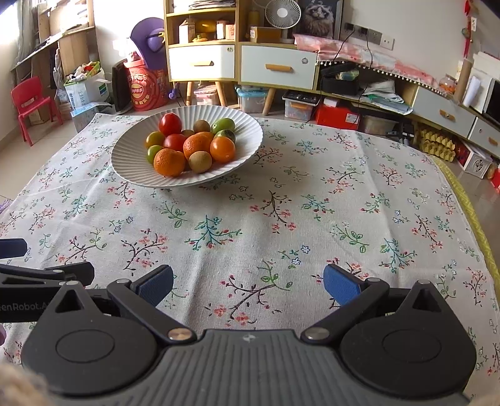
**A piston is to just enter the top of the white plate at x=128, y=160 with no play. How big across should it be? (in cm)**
19 centimeters

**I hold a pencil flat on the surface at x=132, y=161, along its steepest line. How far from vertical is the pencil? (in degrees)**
62 degrees

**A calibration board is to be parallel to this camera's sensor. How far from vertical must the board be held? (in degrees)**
45 degrees

